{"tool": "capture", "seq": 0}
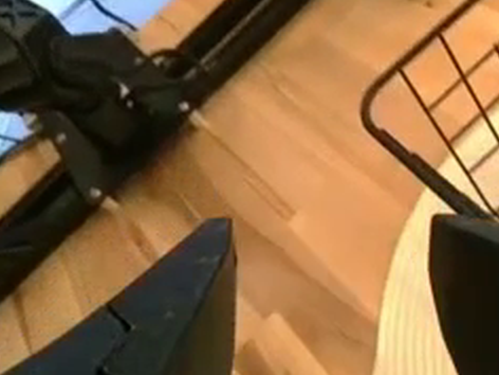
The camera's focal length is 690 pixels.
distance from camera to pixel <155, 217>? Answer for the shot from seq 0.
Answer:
Maybe 0.577 metres.
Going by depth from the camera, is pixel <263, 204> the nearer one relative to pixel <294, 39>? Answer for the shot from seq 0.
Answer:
Yes
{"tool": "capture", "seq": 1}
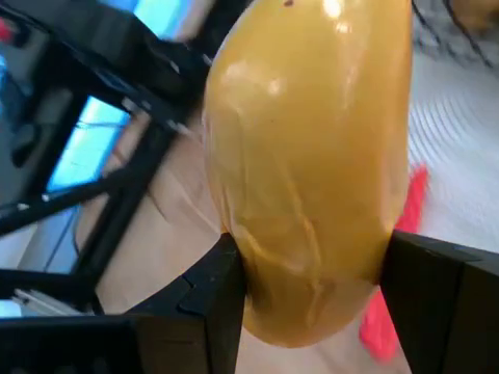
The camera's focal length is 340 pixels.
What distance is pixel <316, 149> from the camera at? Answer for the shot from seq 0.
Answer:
Pixel <316, 149> sits about 0.521 metres away.
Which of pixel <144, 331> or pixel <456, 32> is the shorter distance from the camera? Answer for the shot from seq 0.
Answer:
Going with pixel <144, 331>.
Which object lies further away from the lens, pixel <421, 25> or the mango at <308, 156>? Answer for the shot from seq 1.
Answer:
Pixel <421, 25> sits farther back.
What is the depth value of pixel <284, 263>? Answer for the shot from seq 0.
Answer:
Approximately 0.480 metres.
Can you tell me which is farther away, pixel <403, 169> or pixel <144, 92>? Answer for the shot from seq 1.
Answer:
Pixel <144, 92>, it's more distant.
